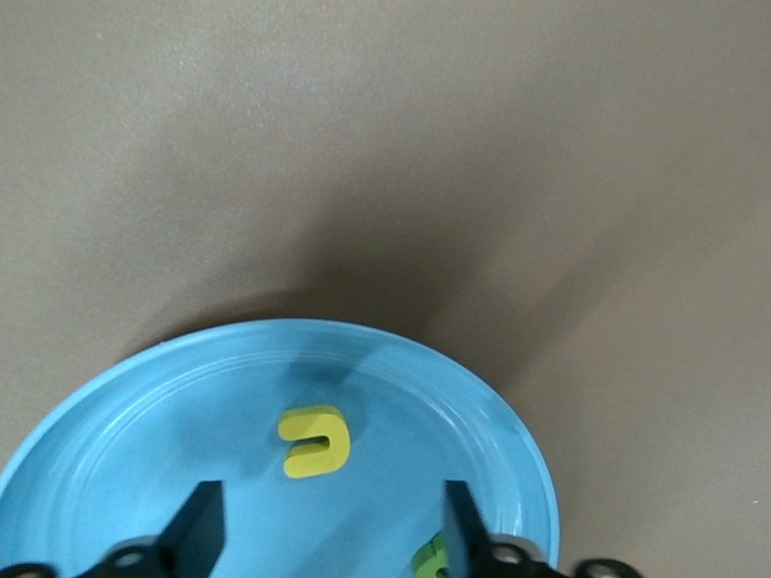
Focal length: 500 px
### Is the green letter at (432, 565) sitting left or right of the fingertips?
right

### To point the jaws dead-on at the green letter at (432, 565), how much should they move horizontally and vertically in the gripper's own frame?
right by 1.4 inches; down by 1.5 inches

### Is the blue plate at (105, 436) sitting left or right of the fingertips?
left

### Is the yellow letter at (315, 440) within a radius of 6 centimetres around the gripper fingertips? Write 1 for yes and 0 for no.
1

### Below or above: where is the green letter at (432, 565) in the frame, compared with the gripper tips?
below

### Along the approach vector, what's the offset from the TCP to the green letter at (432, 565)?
about 1.0 inches

